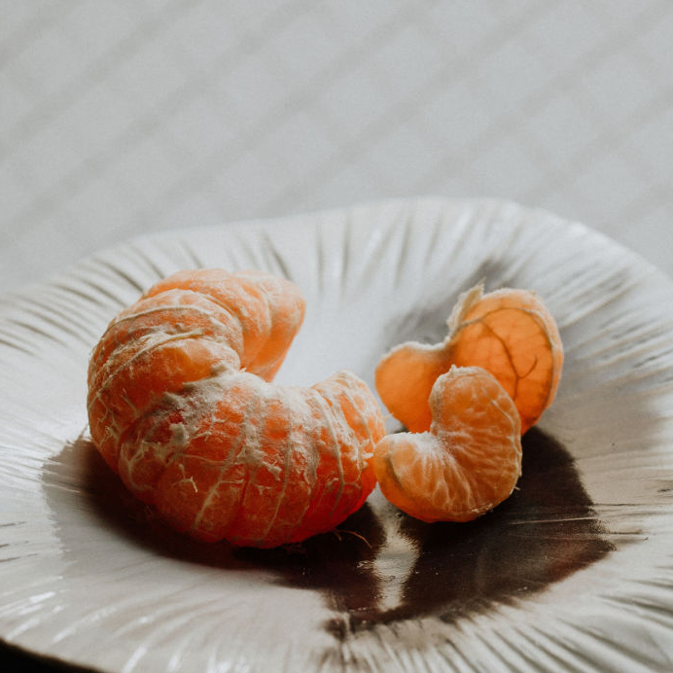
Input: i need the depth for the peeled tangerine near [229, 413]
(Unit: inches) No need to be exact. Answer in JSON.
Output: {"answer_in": 13}
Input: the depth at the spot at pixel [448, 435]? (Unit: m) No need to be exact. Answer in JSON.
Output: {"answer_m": 0.35}
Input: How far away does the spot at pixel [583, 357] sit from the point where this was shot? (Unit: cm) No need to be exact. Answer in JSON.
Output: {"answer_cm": 39}
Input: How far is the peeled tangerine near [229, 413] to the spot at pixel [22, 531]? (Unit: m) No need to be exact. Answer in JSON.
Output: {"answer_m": 0.04}
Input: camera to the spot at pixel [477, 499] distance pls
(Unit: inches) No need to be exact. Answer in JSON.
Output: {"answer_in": 14}
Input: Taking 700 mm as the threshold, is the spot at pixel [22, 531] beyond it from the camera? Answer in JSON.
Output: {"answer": false}
